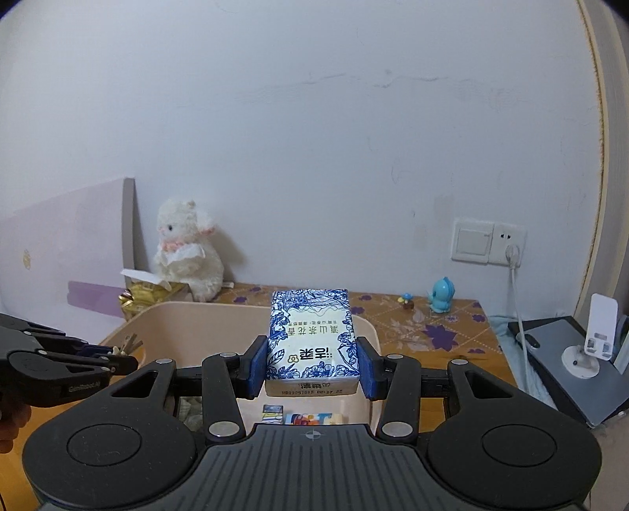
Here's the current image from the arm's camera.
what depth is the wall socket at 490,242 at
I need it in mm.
539
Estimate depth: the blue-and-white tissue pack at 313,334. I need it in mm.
136
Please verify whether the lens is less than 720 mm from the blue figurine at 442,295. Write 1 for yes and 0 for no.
1
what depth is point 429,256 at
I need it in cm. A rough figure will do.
59
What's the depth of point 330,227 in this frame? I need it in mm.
609
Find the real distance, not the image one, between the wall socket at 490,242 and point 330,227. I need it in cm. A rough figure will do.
35
